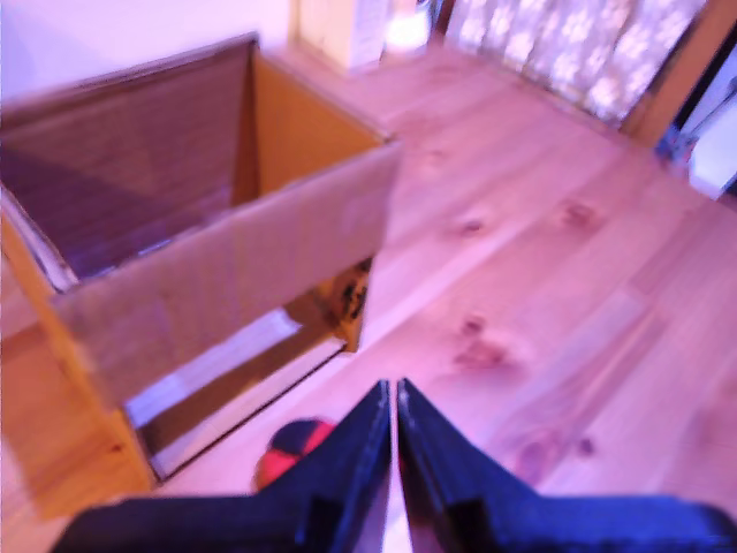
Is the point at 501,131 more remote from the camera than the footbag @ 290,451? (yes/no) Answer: yes
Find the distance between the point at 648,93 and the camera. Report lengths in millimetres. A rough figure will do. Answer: 587
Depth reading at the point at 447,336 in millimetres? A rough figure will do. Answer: 380
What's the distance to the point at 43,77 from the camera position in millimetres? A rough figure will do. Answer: 460
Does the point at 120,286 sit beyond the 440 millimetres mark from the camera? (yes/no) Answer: no
